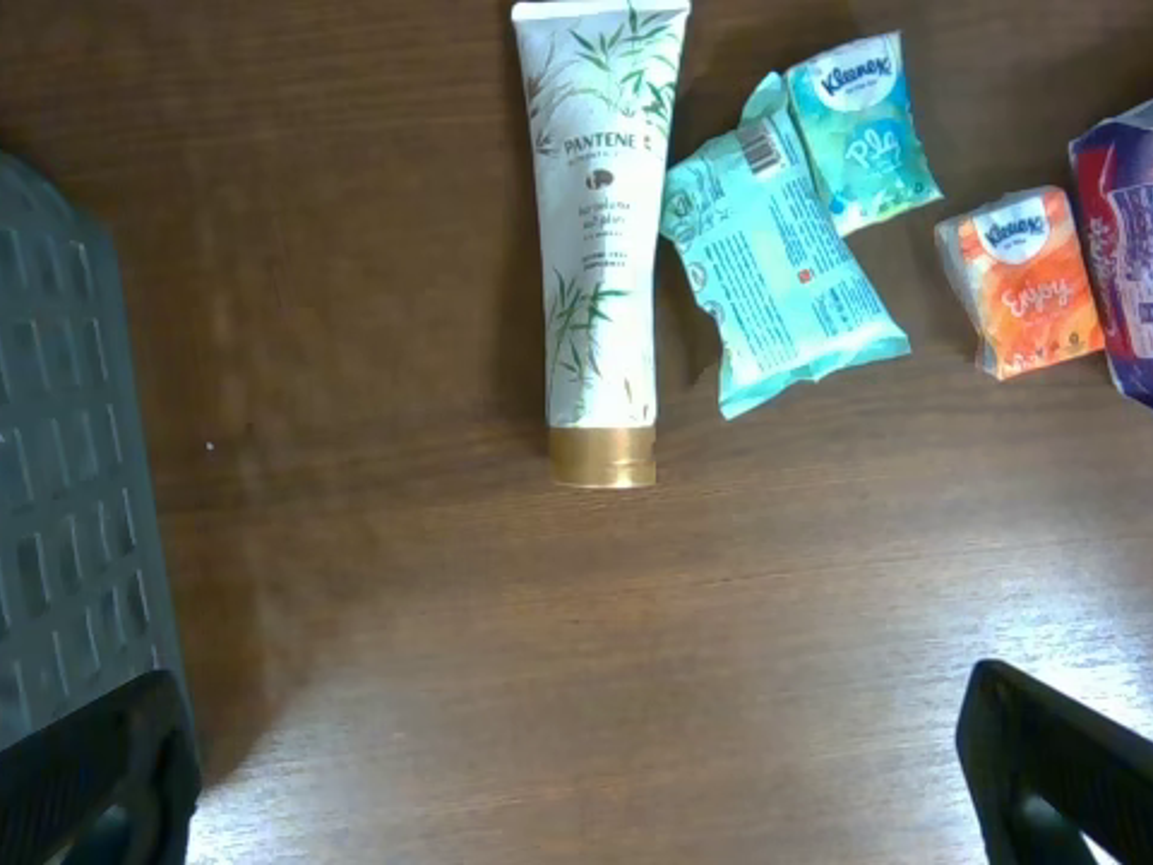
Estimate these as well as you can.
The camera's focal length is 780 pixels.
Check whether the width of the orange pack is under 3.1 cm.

no

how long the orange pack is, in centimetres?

7.5 cm

